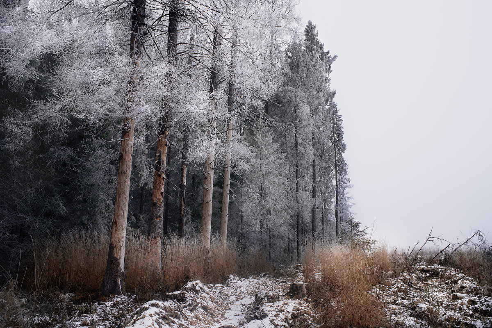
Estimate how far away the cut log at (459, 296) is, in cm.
388.7
